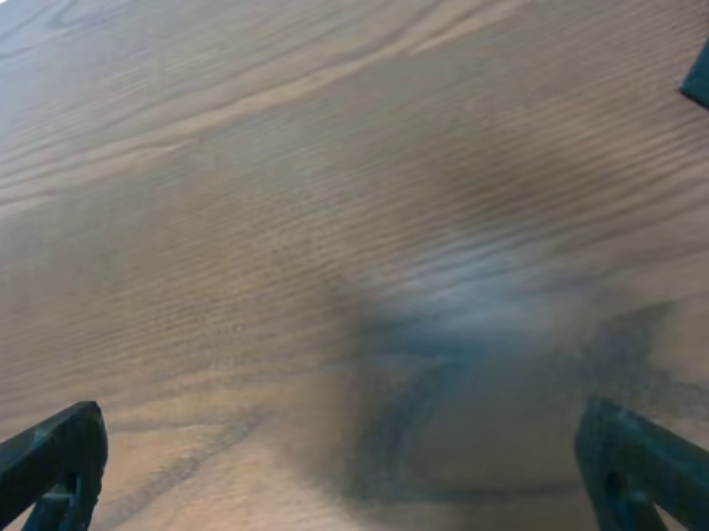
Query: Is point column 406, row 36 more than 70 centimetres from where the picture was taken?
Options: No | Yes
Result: No
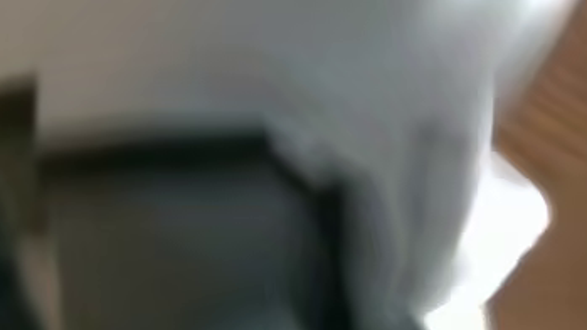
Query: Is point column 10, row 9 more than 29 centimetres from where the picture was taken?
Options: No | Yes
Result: No
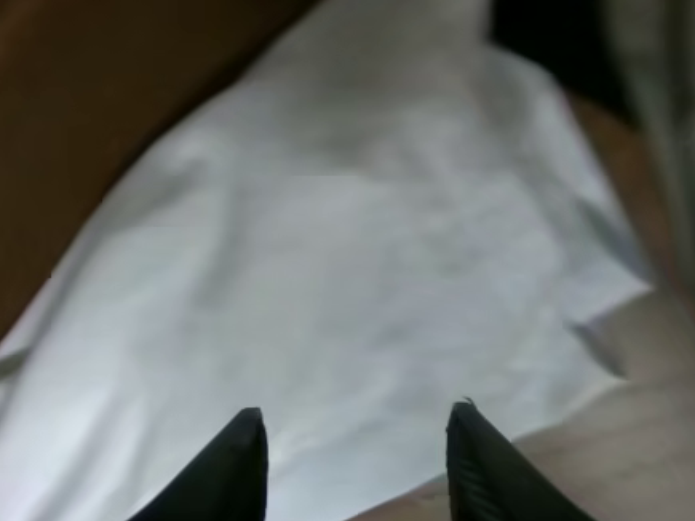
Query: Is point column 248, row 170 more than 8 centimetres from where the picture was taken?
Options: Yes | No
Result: Yes
